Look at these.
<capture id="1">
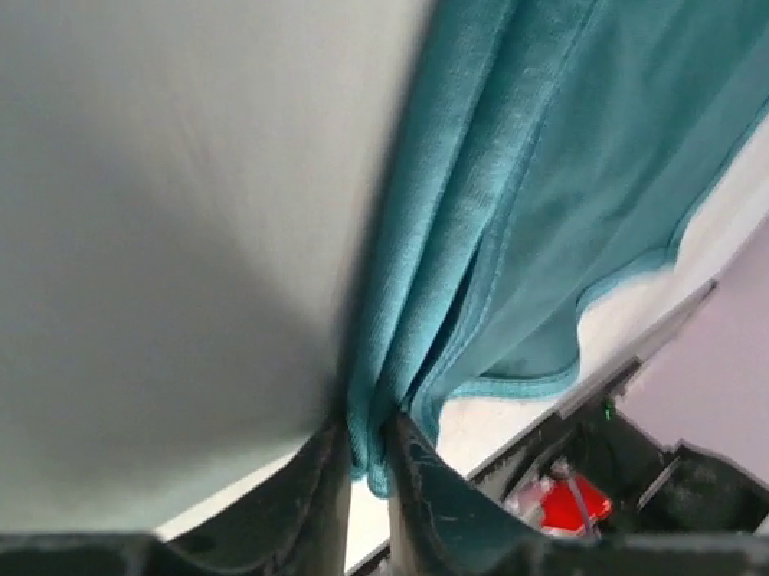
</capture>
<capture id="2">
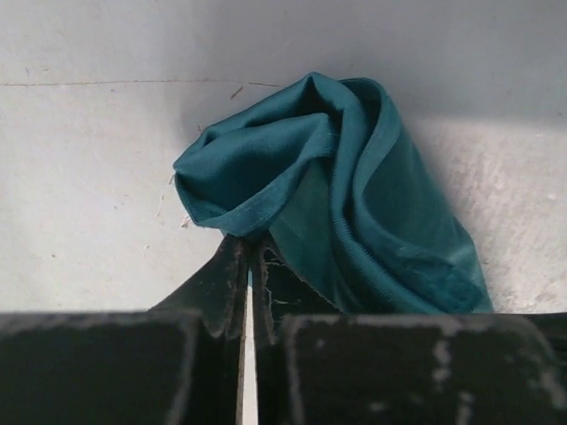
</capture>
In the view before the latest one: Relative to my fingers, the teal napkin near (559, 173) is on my right.
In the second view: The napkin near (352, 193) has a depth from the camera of 12.7 centimetres.
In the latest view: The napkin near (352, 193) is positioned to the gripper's right.
